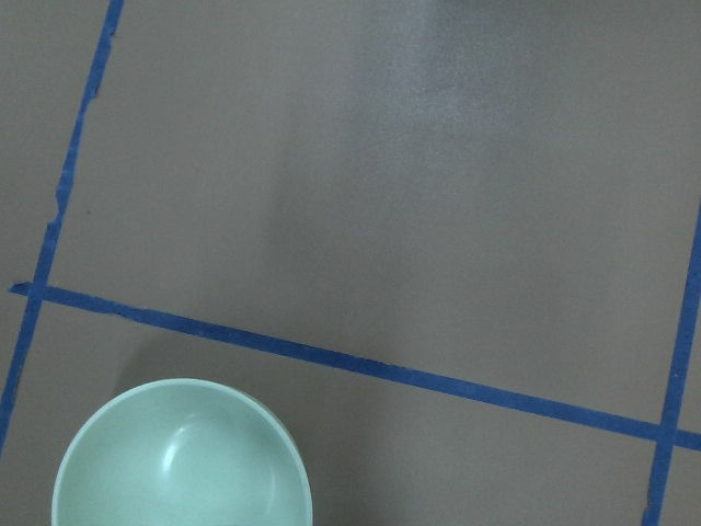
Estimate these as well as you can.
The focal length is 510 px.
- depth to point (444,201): 12.4 inches
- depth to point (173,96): 13.0 inches
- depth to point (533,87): 12.5 inches
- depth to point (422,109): 12.6 inches
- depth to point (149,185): 12.8 inches
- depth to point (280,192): 12.6 inches
